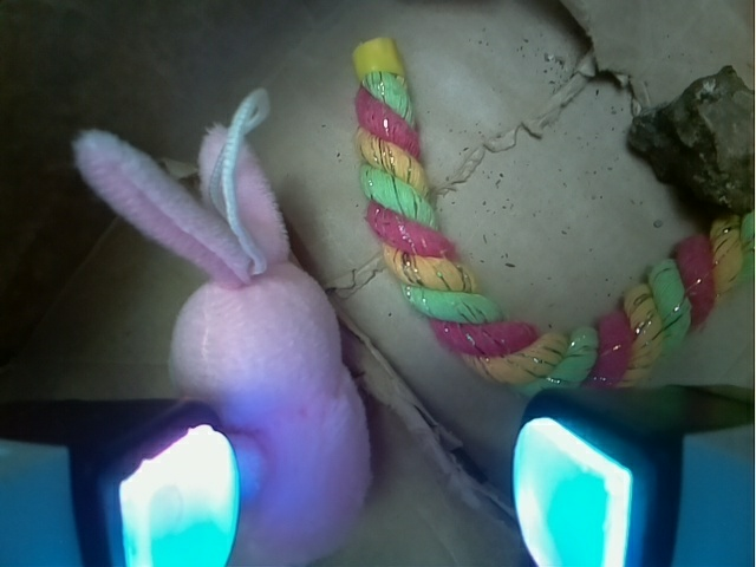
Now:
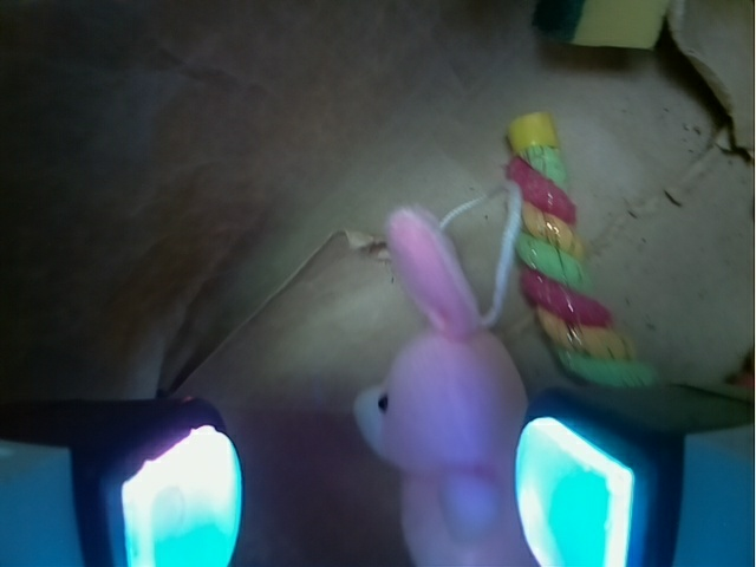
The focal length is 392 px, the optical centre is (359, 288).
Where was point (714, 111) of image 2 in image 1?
[578, 39]
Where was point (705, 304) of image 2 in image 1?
[568, 240]
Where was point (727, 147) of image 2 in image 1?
[590, 73]
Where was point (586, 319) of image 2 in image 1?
[420, 248]
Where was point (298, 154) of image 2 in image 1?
[131, 85]
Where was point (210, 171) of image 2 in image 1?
[26, 98]
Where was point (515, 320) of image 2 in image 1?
[366, 260]
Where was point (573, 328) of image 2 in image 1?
[408, 259]
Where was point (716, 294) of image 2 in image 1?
[580, 230]
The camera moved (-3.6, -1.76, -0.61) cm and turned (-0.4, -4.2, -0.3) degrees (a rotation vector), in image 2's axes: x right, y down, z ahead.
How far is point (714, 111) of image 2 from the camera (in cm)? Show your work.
Same point in image 1: (578, 39)
Lens distortion: too large to triangulate
Depth by eye: about 10.3 cm
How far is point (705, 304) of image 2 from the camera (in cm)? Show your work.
Same point in image 1: (568, 240)
Lens distortion: too large to triangulate
Depth by eye: about 10.4 cm
